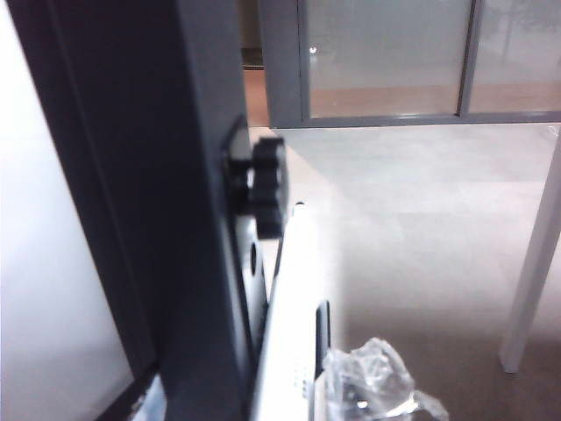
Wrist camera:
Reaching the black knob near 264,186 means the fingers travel 0 centimetres to the right, 4 centimetres up and 1 centimetre forward.
